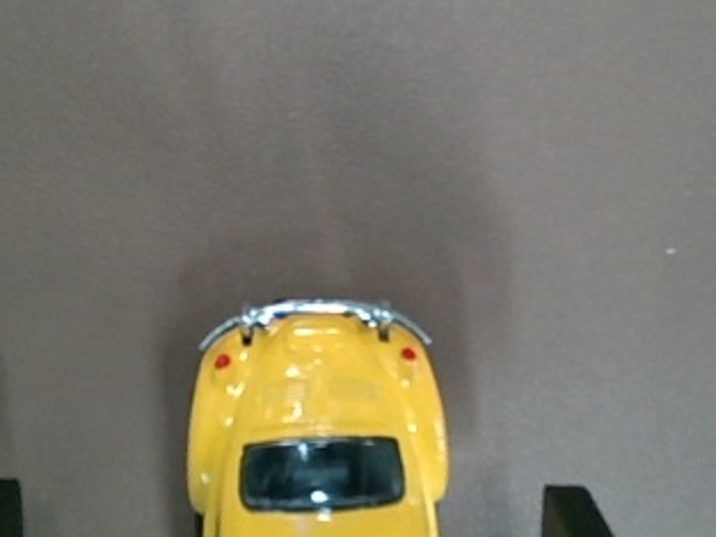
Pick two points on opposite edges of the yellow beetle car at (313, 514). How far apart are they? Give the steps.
Actual span ≈ 3.9 cm
Edge pixels: (200, 514), (435, 514)
Span in the image = 435 - 200 = 235 px
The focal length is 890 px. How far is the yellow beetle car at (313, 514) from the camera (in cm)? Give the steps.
Depth = focal length × actual span / span in the image = 890 × 3.9 / 235 = 14.8 cm
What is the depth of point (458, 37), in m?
0.17
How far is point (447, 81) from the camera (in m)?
0.17
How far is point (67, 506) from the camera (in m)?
0.17
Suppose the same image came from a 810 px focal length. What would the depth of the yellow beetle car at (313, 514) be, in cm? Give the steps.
Depth = focal length × actual span / span in the image = 810 × 3.9 / 235 = 13.4 cm
